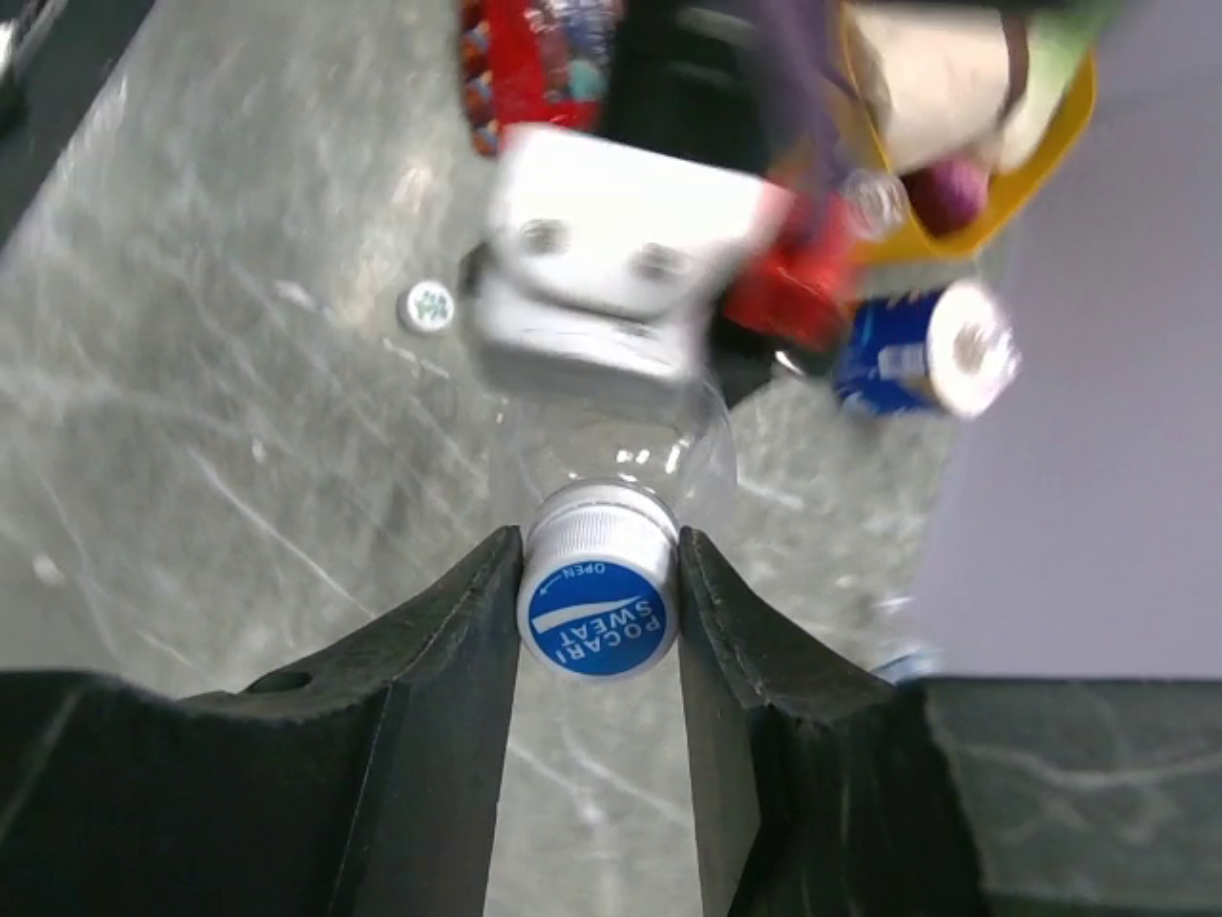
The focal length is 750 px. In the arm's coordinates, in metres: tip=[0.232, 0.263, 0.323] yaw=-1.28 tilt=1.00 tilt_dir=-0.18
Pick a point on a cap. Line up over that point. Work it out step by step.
Cap: at (598, 612)
Spot straight below the gripper: (598, 547)
Gap right in the picture ≈ -0.009 m
Gap up in the picture ≈ -0.009 m
Picture right, in the arm's axes = (cos(yaw), sin(yaw)) = (cos(-1.28), sin(-1.28)) = (0.287, -0.958)
Picture up, in the arm's axes = (-sin(yaw), cos(yaw)) = (0.958, 0.287)
Move = gap right × picture right + gap up × picture up = -0.009 × (0.287, -0.958) + (-0.009) × (0.958, 0.287) = (-0.011, 0.006) m
Goal = tip + move = (0.232, 0.263) + (-0.011, 0.006) = (0.221, 0.269) m
Distance to move = √((-0.011)² + 0.006²) = 0.013 m
Lined up before the move (within 0.02 m)? 0.013 < 0.02, so yes
